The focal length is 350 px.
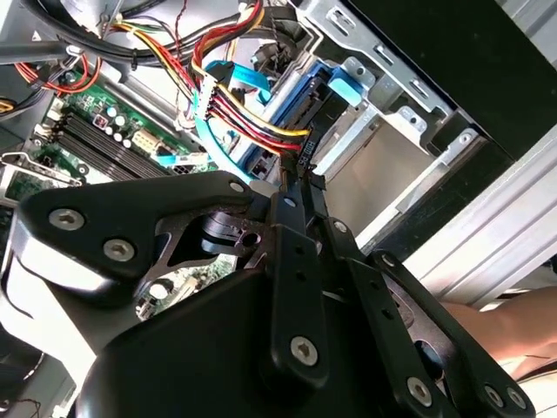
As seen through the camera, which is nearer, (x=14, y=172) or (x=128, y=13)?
(x=128, y=13)

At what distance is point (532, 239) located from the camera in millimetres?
374

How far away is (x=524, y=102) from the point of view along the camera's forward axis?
5.83 inches

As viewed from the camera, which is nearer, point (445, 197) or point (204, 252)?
point (204, 252)

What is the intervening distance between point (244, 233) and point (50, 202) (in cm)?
5.3

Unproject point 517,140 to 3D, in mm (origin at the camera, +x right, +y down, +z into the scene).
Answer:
(109, -30, 155)

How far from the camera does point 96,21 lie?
0.237 m

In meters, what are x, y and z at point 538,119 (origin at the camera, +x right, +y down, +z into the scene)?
(0.116, -0.039, 0.151)

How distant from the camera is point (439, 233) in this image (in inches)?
14.85

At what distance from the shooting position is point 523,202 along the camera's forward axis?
1.171 ft

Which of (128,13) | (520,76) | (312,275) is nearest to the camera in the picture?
(312,275)

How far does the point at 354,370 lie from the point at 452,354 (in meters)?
0.035

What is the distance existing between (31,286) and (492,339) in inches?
18.27

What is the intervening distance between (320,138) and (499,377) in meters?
0.125

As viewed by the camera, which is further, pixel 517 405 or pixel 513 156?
pixel 513 156

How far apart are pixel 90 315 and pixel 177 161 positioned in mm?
221

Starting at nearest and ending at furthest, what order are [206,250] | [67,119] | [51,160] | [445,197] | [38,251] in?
[38,251]
[206,250]
[445,197]
[67,119]
[51,160]

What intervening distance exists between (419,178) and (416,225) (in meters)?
0.024

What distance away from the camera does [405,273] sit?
11.7 centimetres

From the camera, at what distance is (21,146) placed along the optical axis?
1.053 ft

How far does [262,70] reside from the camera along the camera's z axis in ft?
0.922

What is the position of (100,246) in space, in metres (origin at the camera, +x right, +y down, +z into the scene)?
(-0.036, 0.008, 0.070)

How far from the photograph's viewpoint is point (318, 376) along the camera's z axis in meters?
0.061
